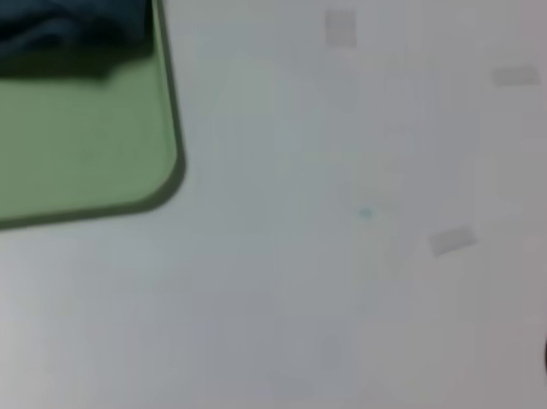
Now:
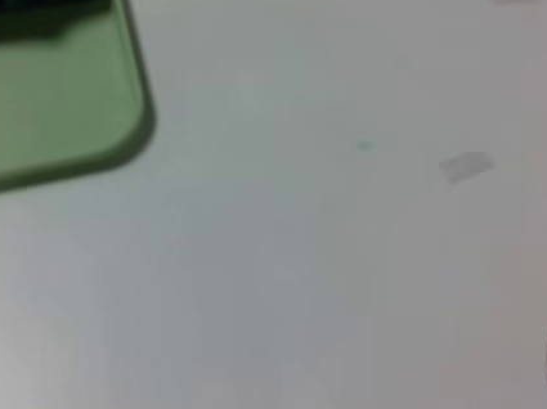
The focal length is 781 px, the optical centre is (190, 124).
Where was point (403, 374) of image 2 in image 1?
out of view
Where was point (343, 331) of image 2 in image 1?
out of view
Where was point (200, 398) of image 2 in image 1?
out of view
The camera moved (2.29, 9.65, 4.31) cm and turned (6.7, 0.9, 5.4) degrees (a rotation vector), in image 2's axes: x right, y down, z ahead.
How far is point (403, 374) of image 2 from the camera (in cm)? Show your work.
In image 1: out of view, so can't triangulate
Depth ≈ 26.0 cm
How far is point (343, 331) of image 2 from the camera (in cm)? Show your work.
In image 1: out of view, so can't triangulate
Depth ≈ 26.7 cm
